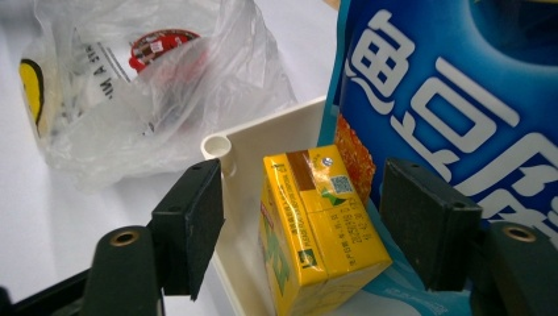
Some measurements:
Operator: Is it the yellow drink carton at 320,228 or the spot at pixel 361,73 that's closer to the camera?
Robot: the yellow drink carton at 320,228
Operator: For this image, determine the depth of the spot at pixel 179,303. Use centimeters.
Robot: 19.8 cm
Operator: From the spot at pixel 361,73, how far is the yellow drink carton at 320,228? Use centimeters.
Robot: 8.3 cm
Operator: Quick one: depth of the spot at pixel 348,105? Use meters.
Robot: 0.162 m
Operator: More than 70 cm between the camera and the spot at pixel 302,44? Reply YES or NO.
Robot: NO
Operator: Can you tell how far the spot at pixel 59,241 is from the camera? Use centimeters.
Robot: 21.5 cm
